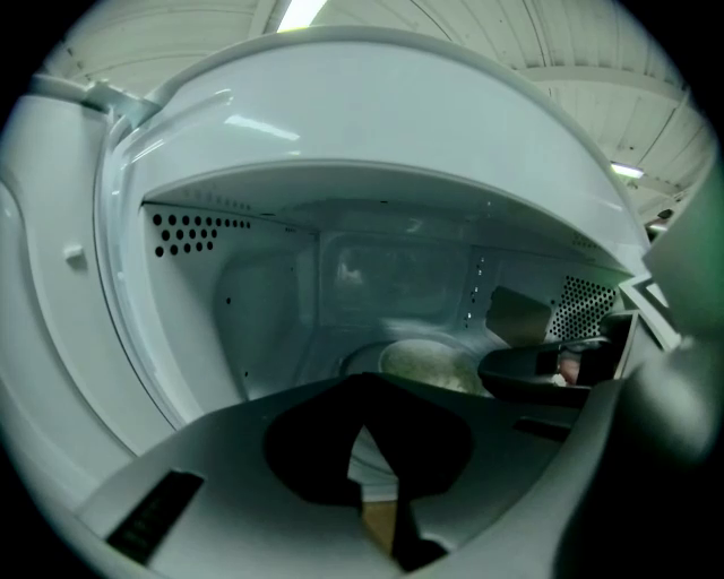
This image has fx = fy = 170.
Prompt: Determine whether the surface at (x=457, y=303) is positioned at a distance of less than 5.7 inches from the camera.
Response: No.

Prompt: Determine whether the surface at (x=436, y=248) is positioned at a distance of less than 20 inches from the camera.
Response: Yes.

Prompt: Determine whether the surface at (x=324, y=258) is positioned at a distance of less than 7.6 inches from the camera.
Response: No.

Prompt: Determine whether the surface at (x=367, y=316) is positioned at a distance of less than 28 inches from the camera.
Response: Yes.

Prompt: Determine whether the surface at (x=485, y=344) is positioned at a distance of less than 20 inches from the camera.
Response: Yes.

Prompt: Determine whether the surface at (x=407, y=333) is positioned at a distance of less than 20 inches from the camera.
Response: Yes.

Prompt: In this picture, how far from the camera is the surface at (x=301, y=355)?
Response: About 8.4 inches.

